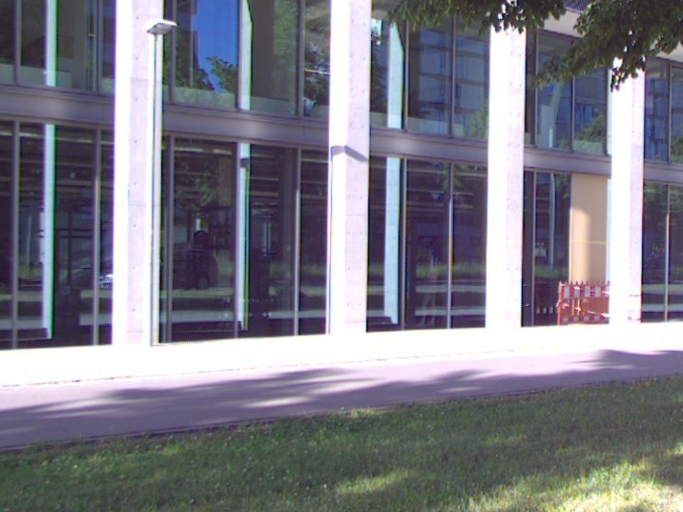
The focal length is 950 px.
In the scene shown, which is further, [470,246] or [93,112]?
[470,246]

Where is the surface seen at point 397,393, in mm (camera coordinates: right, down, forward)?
(627, 1431, 10286)

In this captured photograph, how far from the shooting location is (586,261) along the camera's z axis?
886 inches

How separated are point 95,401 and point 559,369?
580cm

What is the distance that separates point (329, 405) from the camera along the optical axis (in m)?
9.43

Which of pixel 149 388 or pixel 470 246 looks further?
pixel 470 246

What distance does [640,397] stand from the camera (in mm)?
9679

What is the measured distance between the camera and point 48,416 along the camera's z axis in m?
8.84

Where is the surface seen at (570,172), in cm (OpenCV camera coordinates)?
(549, -193, 2207)

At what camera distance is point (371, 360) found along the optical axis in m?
12.8

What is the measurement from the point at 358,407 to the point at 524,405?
1.74m

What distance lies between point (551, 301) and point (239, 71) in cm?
891

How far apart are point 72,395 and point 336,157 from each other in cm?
774

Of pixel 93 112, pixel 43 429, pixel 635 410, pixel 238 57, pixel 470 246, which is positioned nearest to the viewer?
pixel 43 429

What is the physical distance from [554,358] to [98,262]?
768 centimetres

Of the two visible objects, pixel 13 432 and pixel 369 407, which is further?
pixel 369 407

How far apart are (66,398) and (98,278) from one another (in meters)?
6.66

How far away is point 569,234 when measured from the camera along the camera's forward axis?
22.2m

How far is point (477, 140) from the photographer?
2039 cm

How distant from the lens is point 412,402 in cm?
979

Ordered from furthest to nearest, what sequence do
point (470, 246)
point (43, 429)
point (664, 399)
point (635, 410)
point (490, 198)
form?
point (470, 246) > point (490, 198) > point (664, 399) > point (635, 410) > point (43, 429)

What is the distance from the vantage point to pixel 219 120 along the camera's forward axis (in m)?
17.2

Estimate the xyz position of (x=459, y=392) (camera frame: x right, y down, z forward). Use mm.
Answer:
(1297, 1424, 10180)
